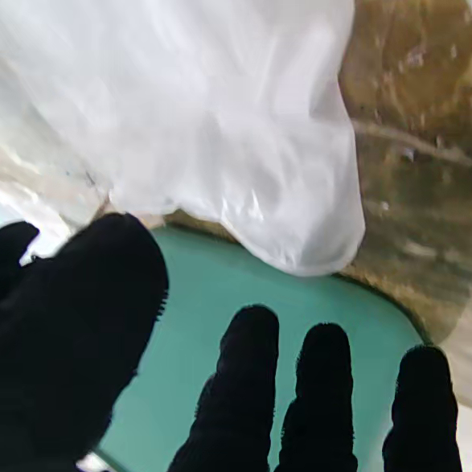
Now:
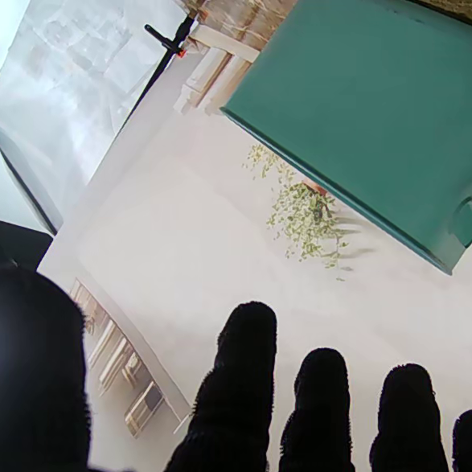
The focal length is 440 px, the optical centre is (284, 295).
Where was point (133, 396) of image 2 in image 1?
out of view
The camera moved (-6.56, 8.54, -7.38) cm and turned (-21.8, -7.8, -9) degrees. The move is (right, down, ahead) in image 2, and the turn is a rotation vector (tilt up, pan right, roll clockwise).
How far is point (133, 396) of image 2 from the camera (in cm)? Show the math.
In image 1: out of view, so can't triangulate
Depth by eye ≈ 97.1 cm
